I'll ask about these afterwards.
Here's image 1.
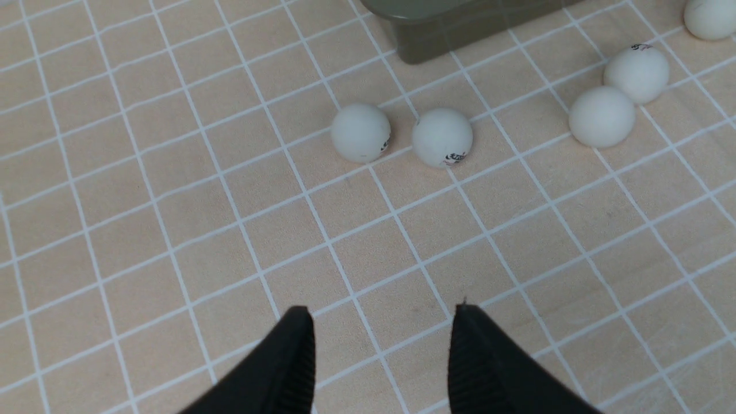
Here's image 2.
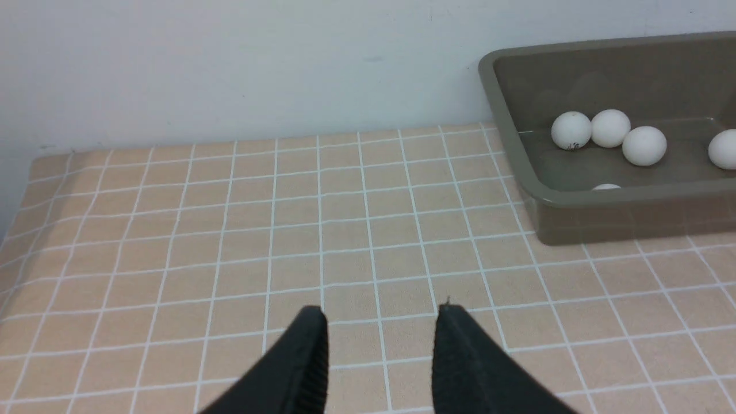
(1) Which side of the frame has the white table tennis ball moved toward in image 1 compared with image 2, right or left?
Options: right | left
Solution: left
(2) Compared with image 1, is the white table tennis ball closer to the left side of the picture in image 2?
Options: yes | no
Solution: no
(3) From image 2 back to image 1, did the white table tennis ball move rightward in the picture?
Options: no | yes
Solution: no
